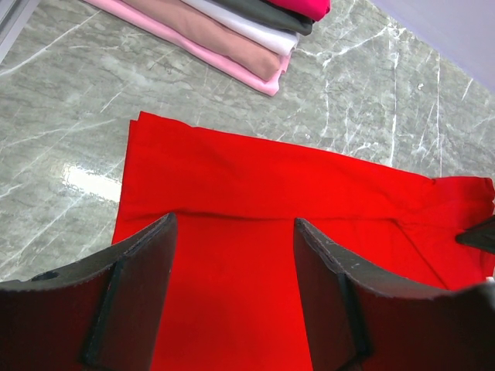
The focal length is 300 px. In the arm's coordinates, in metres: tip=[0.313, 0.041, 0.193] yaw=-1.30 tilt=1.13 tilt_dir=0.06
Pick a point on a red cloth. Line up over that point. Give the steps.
Red cloth: at (236, 189)
Where the gripper would land: (172, 236)
Gap right in the image ≈ 0.067 m
Gap up in the image ≈ 0.054 m
Image right, in the arm's axes = (cos(yaw), sin(yaw)) = (cos(-1.30), sin(-1.30)) = (0.267, -0.964)
Image up, in the arm's axes = (-sin(yaw), cos(yaw)) = (0.964, 0.267)
Move = gap right × image right + gap up × image up = 0.067 × (0.267, -0.964) + 0.054 × (0.964, 0.267) = (0.070, -0.050) m
Goal = tip + move = (0.313, 0.041) + (0.070, -0.050) = (0.383, -0.009) m
Length of the move = √(0.070² + (-0.050)²) = 0.086 m
Lined up before moving (within 0.02 m)? 0.086 ≥ 0.02, so no
